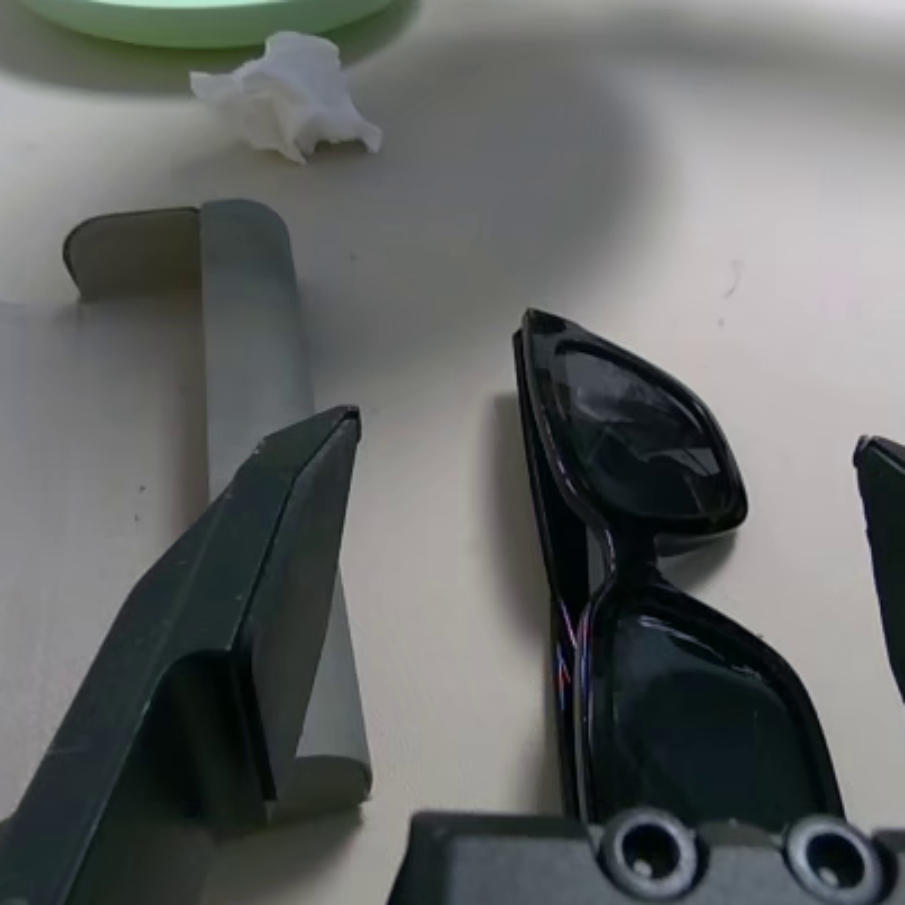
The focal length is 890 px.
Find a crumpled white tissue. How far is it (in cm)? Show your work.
Position in the image: (288, 97)
Edge pixels: (237, 134), (346, 82)
Size in the image = sqrt((346 - 237)^2 + (134 - 82)^2) = 121 px
Actual size ≈ 4.0 cm
Distance = focal length * actual size / size in the image = 890 * 4.0 / 121 = 29.4 cm
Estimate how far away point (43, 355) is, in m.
0.23
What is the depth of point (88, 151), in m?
0.29
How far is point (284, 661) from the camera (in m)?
0.09
